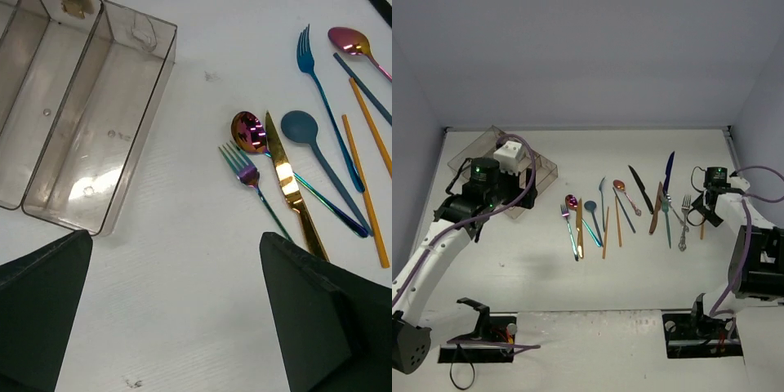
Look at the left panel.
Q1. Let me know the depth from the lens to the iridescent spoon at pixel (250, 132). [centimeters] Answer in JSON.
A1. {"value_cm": 35.3}

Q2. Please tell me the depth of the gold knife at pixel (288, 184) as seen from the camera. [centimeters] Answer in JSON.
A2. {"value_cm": 37.0}

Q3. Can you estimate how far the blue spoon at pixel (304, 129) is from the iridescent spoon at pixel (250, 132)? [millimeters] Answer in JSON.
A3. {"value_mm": 71}

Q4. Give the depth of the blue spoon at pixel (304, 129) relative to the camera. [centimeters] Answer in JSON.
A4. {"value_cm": 37.4}

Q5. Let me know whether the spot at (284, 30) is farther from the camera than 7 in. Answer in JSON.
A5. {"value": true}

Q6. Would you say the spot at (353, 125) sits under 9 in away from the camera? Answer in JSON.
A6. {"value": false}

